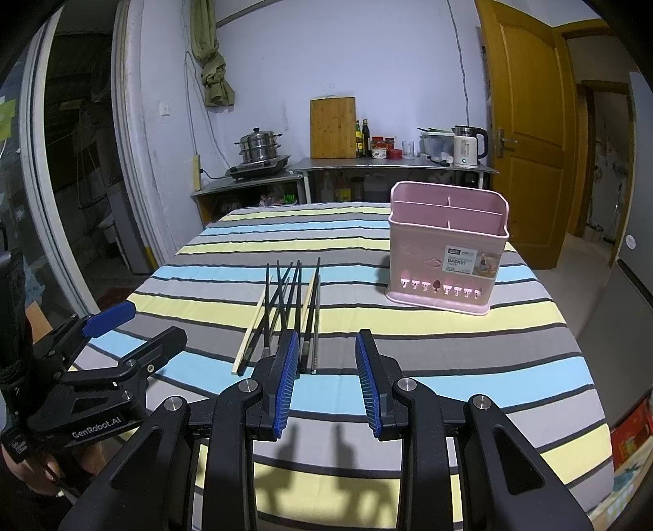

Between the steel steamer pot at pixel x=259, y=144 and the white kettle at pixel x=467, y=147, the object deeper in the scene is the steel steamer pot.
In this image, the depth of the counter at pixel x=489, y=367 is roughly 20.9 cm.
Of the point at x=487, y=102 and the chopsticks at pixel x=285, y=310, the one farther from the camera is the point at x=487, y=102.
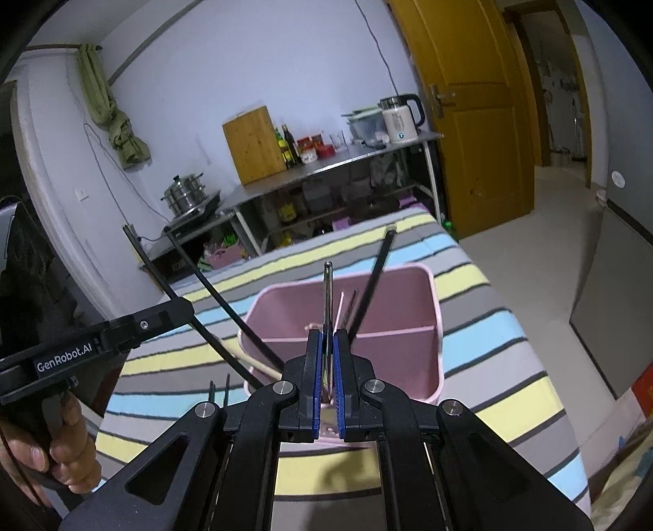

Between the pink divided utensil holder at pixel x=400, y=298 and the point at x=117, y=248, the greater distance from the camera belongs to the point at x=117, y=248.
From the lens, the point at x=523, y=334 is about 22.1 cm away.
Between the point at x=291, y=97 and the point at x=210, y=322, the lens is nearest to the point at x=210, y=322.
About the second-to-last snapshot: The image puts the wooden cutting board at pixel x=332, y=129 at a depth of 147.6 cm.
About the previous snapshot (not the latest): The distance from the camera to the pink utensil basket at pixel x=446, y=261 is 26.8 cm.
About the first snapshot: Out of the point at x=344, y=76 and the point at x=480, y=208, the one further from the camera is the point at x=344, y=76.
